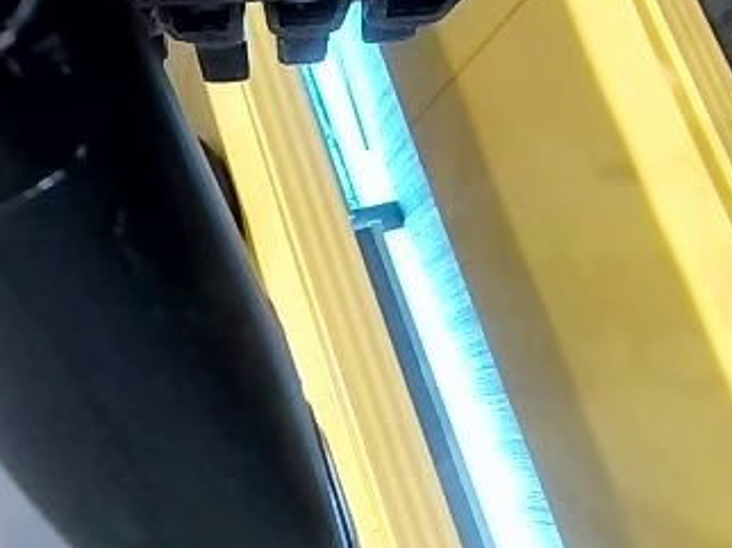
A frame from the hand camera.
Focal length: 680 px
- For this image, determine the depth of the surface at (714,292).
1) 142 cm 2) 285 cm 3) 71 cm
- 3) 71 cm
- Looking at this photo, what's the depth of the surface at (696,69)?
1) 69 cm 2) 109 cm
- 1) 69 cm
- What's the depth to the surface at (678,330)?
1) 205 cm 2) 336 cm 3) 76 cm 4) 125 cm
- 3) 76 cm
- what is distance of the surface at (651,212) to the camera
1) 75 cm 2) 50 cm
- 1) 75 cm
